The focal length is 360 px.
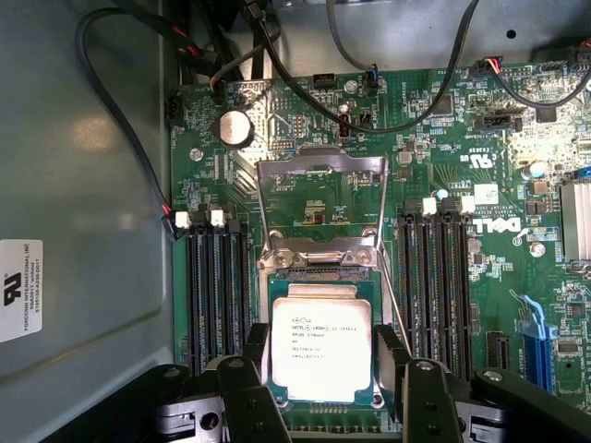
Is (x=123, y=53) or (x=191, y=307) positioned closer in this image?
(x=123, y=53)

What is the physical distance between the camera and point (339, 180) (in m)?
0.215

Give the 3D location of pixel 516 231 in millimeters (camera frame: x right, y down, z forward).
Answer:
(127, 3, 206)

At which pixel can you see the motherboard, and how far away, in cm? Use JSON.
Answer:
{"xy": [277, 112], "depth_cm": 21.9}

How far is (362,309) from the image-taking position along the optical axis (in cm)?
13.9

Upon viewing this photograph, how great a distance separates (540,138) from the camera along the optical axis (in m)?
0.206

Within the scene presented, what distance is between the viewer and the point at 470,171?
0.686ft

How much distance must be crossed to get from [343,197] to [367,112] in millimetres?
52

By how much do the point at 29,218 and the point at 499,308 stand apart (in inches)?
8.94

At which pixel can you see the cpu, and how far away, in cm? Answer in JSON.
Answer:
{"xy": [321, 356], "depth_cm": 13.8}

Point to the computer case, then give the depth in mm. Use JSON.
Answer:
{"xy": [82, 166], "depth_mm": 144}

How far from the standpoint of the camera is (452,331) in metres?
0.204

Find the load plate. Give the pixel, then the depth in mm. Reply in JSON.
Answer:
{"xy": [319, 163], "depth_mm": 164}

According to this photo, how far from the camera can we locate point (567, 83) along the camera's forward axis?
0.677 feet

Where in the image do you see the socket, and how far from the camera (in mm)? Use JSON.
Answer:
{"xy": [319, 270], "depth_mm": 209}

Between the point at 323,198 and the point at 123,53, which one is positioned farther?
the point at 323,198

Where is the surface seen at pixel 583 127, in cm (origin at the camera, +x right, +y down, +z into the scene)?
(16.4, -5.6, 20.5)

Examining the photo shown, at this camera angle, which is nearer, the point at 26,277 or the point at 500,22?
the point at 26,277

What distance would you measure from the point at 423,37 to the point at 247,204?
0.504 ft

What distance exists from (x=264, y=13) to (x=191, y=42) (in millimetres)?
75

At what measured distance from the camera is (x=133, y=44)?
18.6 cm

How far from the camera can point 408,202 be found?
0.636 ft
